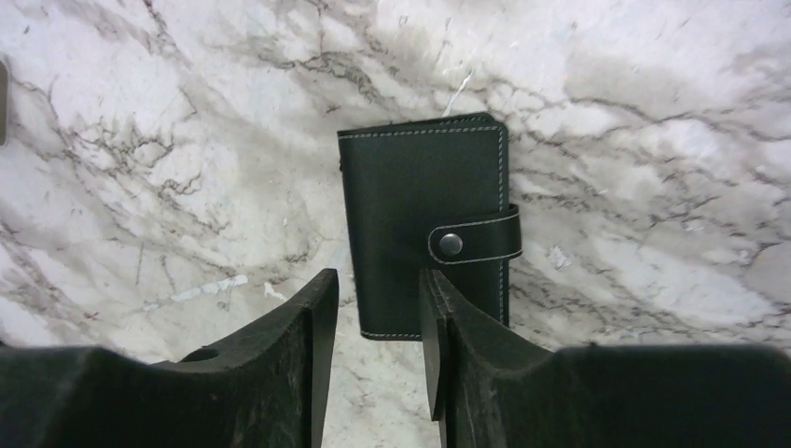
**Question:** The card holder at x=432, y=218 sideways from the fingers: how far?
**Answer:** 23 millimetres right.

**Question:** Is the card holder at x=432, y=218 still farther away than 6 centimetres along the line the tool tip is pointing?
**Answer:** No

